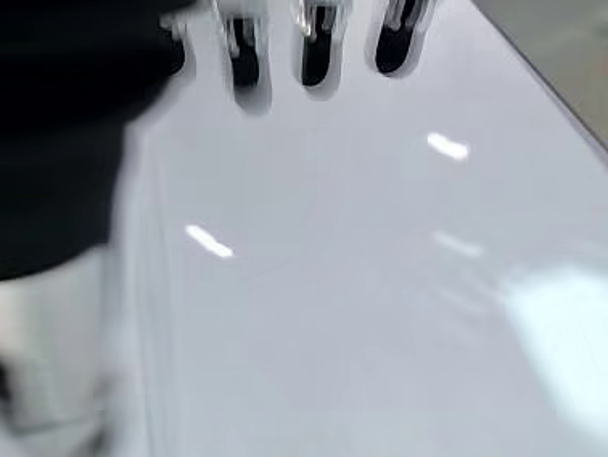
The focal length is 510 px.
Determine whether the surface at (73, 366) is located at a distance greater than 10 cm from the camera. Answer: Yes
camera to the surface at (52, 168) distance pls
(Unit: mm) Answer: 64 mm
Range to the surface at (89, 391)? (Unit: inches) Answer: 7 in
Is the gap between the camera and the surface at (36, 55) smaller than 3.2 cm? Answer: No
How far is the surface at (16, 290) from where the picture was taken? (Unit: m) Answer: 0.09 m
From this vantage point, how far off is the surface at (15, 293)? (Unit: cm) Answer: 9 cm
